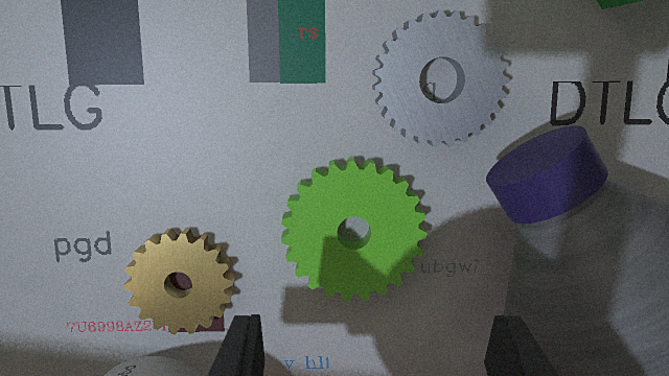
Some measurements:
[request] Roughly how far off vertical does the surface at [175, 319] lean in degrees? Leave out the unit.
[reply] 90
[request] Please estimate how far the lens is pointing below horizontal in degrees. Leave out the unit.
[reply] 78
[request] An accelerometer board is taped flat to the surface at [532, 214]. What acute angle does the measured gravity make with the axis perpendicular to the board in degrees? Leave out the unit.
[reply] 46
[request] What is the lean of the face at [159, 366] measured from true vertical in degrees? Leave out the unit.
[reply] 6
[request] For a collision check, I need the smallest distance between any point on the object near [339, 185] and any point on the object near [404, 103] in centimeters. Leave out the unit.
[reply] 1.2
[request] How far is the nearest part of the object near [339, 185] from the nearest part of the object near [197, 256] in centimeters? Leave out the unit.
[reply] 2.0
